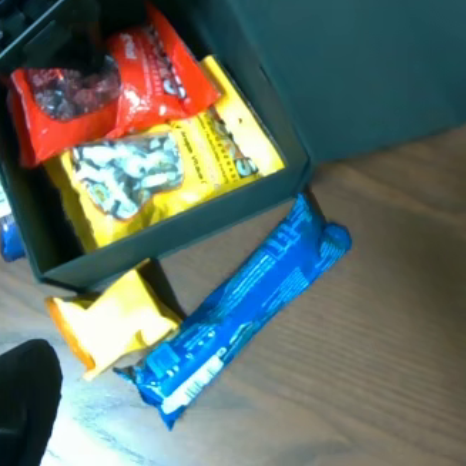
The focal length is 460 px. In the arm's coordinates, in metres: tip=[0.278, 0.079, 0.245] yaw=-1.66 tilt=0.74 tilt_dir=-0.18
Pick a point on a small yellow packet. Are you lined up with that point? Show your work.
Small yellow packet: at (114, 325)
Where the gripper would land if lowered vertically: (244, 359)
Error right in the image ~ -0.086 m
Error up in the image ~ 0.020 m
Image right, in the arm's axes = (cos(yaw), sin(yaw)) = (cos(-1.66), sin(-1.66)) = (-0.089, -0.996)
Image up, in the arm's axes = (-sin(yaw), cos(yaw)) = (0.996, -0.089)
Move = error right * image right + error up * image up = -0.086 * (-0.089, -0.996) + 0.020 * (0.996, -0.089) = (0.028, 0.084) m
New position = tip + move = (0.278, 0.079) + (0.028, 0.084) = (0.306, 0.163) m
Distance to move = sqrt(0.028**2 + 0.084**2) = 0.089 m
Lined up (within 0.02 m)? 0.089 >= 0.02, so no
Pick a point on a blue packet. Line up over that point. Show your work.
Blue packet: at (308, 244)
Where the gripper would land if lowered vertically: (244, 359)
Error right in the image ~ 0.041 m
Error up in the image ~ 0.076 m
Image right, in the arm's axes = (cos(yaw), sin(yaw)) = (cos(-1.66), sin(-1.66)) = (-0.089, -0.996)
Image up, in the arm's axes = (-sin(yaw), cos(yaw)) = (0.996, -0.089)
Move = error right * image right + error up * image up = 0.041 * (-0.089, -0.996) + 0.076 * (0.996, -0.089) = (0.072, -0.048) m
New position = tip + move = (0.278, 0.079) + (0.072, -0.048) = (0.350, 0.031) m
Distance to move = sqrt(0.072**2 + (-0.048)**2) = 0.087 m
Lined up before moving (within 0.02 m)? 0.087 >= 0.02, so no
